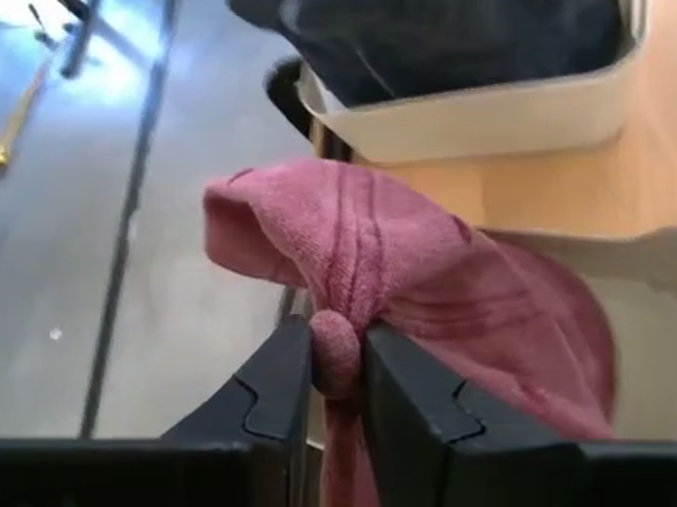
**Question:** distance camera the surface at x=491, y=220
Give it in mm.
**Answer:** 352 mm

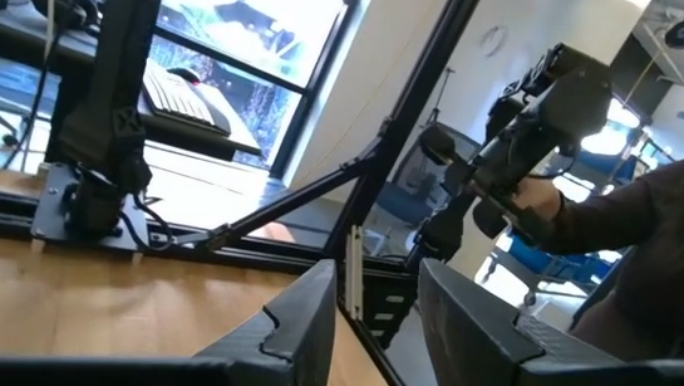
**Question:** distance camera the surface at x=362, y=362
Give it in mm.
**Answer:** 555 mm

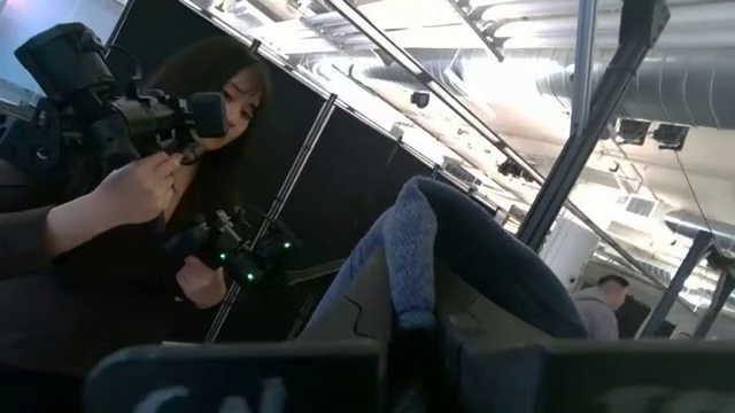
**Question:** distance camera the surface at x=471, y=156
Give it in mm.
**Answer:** 3435 mm

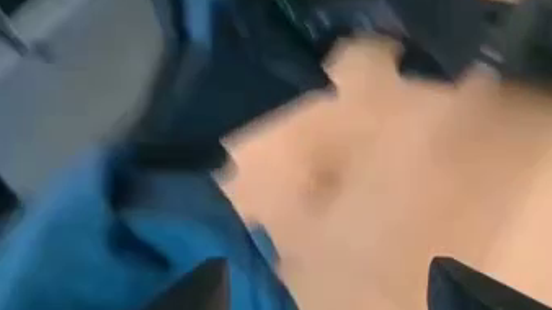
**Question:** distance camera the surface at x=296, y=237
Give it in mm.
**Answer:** 448 mm

